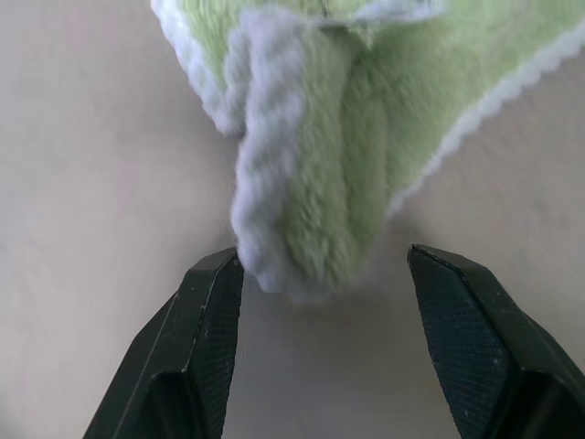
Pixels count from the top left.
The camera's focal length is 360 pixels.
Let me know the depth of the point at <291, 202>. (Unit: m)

0.071 meters.

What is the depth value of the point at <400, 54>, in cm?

9.3 centimeters.

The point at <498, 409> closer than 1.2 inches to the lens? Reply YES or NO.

NO.

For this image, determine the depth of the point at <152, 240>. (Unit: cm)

10.9 centimeters.

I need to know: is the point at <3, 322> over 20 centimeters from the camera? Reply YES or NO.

NO.

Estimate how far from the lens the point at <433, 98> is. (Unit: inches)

3.6 inches.

